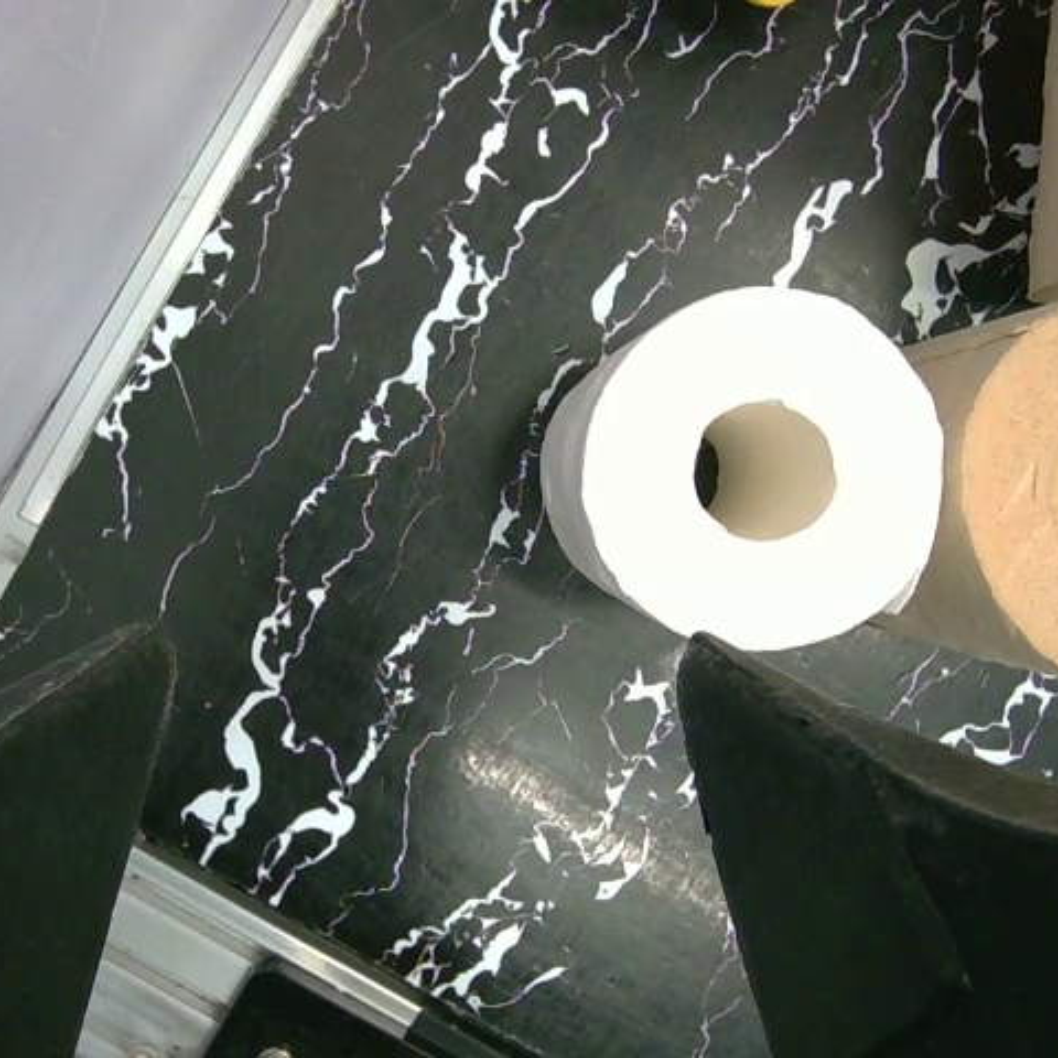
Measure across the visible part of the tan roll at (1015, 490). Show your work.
True size ≈ 10.3 cm
Edge pixels: (1015, 318), (1015, 666)
Apparent size = 666 − 318 = 348 px
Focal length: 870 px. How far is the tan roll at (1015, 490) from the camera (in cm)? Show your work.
Depth = focal length × true size ÷ apparent size = 870 × 10.3 ÷ 348 = 25.8 cm
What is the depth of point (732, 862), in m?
0.12
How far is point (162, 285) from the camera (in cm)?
34.2
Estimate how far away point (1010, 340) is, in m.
0.24
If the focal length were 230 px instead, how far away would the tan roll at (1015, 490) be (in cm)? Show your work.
Depth = focal length × true size ÷ apparent size = 230 × 10.3 ÷ 348 = 6.8 cm
